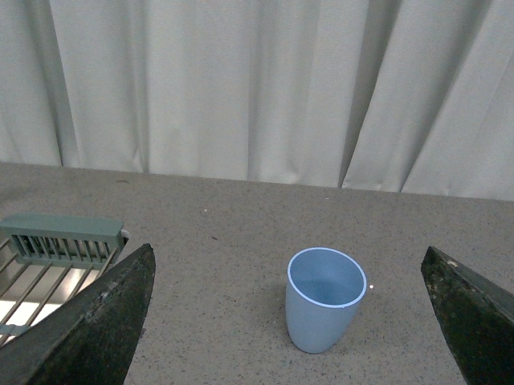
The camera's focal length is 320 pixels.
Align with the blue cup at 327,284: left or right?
Right, no doubt.
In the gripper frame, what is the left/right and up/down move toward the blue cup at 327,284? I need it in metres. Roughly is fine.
Go 0.07 metres right and 0.21 metres down.
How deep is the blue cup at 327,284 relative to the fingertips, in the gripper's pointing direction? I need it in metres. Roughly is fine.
0.20 metres along the approach axis.
